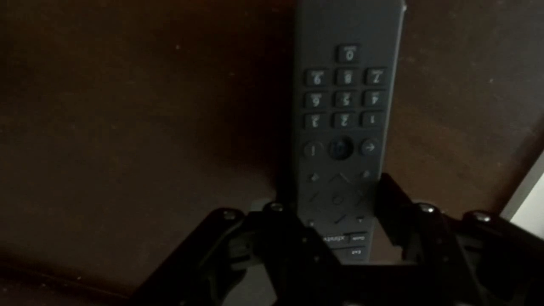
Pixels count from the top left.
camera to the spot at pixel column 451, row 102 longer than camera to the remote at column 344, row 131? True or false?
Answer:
True
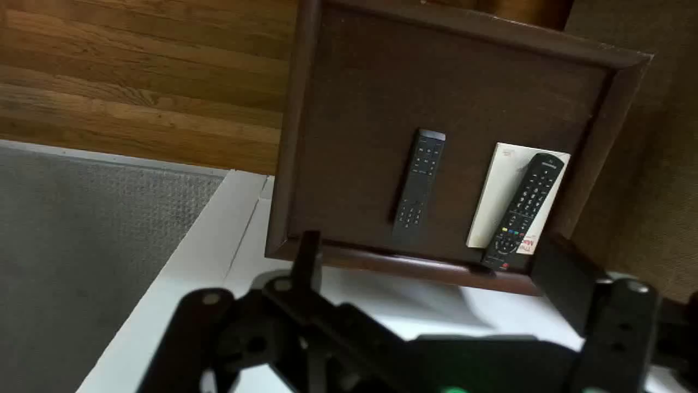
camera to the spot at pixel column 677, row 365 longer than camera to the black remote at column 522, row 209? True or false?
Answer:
False
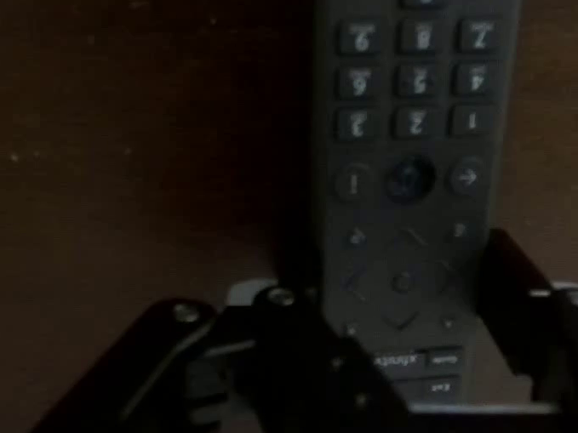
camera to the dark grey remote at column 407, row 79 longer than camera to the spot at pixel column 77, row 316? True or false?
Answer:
False
